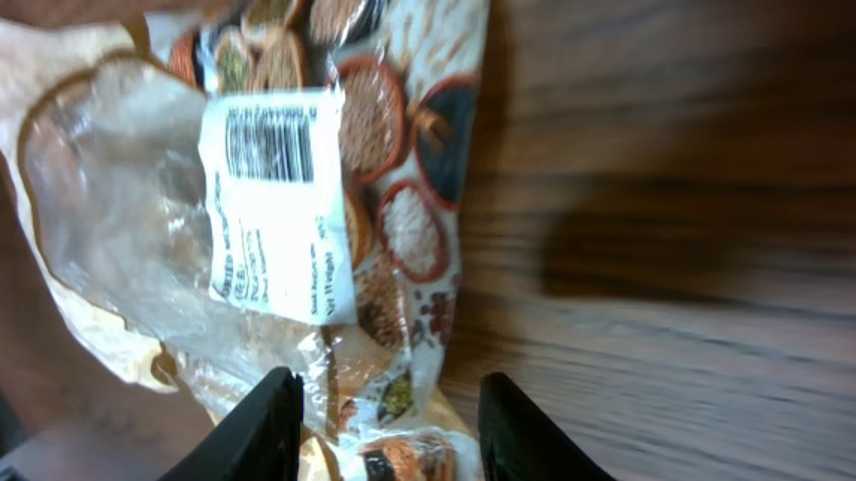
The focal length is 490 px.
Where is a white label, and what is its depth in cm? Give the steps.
Location: (281, 266)
Opposite edges: (269, 95), (282, 315)
Span in the image = √((282 - 269)² + (315 - 95)²) = 220 px
Physical span ≈ 5.0 cm
Distance from the camera = focal length × physical span / span in the image = 490 × 5.0 / 220 = 11.1 cm
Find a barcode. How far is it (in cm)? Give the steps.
Location: (268, 135)
Opposite edges: (269, 109), (269, 180)
Span in the image = 180 - 109 = 71 px
Physical span ≈ 1.5 cm
Distance from the camera = focal length × physical span / span in the image = 490 × 1.5 / 71 = 10.4 cm
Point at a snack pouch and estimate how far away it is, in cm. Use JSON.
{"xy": [232, 142], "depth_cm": 10.6}
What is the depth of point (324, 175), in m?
0.10
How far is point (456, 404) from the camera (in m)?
0.14
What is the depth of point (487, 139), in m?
0.10
